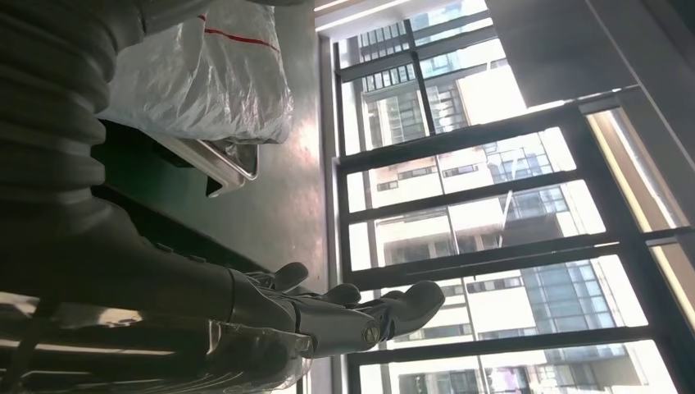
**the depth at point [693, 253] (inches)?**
~84.1 in

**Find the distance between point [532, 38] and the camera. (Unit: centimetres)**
~286.8 cm

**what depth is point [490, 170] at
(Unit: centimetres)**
~281.7 cm

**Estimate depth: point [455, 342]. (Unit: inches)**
~101.5 in

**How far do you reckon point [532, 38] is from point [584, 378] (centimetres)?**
~253.4 cm

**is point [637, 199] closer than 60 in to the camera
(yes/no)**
No

